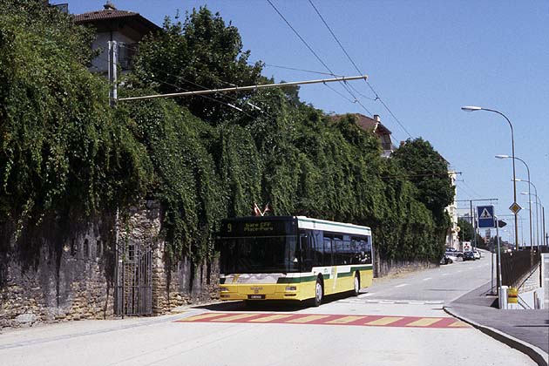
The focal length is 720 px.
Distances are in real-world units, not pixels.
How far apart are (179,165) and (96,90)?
5902 millimetres

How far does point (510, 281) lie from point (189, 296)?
53.4 feet

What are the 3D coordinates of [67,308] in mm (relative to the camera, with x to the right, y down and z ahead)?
(-5427, 3279, 18953)

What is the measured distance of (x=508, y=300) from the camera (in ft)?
78.1

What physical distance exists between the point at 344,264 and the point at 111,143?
42.1 feet

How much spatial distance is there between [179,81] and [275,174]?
26.9ft

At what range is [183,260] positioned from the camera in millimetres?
24750

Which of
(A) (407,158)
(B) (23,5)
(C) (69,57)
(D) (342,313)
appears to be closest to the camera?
(C) (69,57)

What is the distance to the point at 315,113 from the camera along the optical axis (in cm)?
4700

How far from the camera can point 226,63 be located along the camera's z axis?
126ft

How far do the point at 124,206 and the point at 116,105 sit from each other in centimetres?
289

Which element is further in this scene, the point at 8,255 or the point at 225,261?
the point at 225,261

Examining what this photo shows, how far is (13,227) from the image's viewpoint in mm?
16719

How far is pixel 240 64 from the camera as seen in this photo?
39062 millimetres

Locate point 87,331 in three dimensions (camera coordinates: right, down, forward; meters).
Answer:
(-4.32, 3.43, 16.69)

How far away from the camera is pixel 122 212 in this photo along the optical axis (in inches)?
826

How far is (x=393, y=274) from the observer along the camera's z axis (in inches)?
2245

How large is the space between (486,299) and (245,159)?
1101 cm

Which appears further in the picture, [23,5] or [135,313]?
[23,5]

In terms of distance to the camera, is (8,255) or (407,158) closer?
(8,255)

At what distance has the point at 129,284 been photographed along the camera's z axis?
21.7 meters

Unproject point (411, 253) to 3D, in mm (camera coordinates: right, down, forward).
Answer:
(12034, 6151, 63375)

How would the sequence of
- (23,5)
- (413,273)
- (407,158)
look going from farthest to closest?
(407,158), (413,273), (23,5)
